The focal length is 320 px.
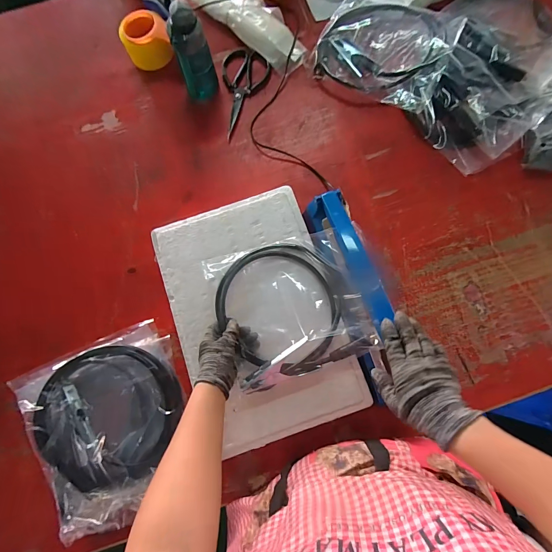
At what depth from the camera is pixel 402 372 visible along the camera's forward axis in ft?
1.27

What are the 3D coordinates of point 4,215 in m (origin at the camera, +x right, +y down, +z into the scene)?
(-0.546, -0.121, 0.652)

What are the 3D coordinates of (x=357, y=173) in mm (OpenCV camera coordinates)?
(178, -221, 692)

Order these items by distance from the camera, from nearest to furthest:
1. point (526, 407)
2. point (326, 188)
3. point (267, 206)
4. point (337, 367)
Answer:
1. point (337, 367)
2. point (267, 206)
3. point (326, 188)
4. point (526, 407)

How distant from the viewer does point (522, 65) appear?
70.4 cm

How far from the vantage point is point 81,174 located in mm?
701

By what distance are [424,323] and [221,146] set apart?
55.7 cm

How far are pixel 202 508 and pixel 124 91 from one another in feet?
2.69

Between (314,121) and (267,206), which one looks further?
(314,121)

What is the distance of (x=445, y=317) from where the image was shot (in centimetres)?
60.4

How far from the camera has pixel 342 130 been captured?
28.01 inches

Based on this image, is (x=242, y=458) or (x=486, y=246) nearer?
(x=242, y=458)

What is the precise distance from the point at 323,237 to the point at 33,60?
808 millimetres

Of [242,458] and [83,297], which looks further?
[83,297]

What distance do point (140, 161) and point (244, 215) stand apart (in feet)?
0.94

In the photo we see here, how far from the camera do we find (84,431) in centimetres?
51.5

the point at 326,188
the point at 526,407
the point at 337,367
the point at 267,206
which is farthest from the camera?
the point at 526,407

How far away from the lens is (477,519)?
0.24m

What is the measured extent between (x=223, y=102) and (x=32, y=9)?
0.52 meters

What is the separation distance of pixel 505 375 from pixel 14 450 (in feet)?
3.00

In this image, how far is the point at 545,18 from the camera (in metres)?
0.72

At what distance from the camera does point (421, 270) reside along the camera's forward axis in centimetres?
63.1

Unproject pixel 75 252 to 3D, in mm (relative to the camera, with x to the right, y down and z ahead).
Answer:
(-404, -47, 647)
